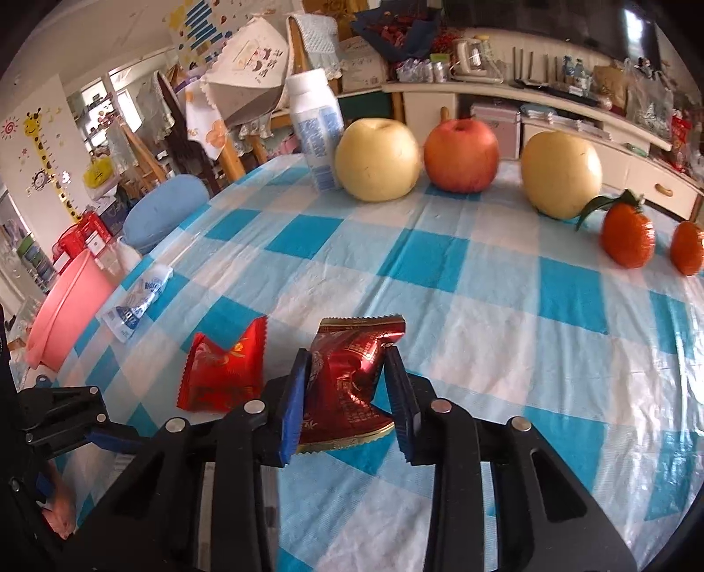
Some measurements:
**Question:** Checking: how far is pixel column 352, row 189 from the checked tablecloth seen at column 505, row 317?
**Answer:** 17.3 centimeters

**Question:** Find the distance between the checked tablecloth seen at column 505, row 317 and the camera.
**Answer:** 13.8 centimeters

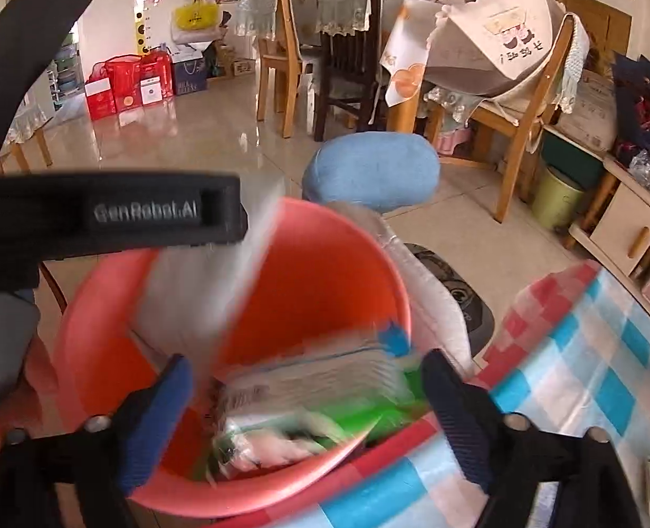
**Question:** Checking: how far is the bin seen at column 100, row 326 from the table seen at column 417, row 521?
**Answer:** 23.4 centimeters

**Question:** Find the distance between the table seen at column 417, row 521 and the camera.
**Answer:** 13.5 centimeters

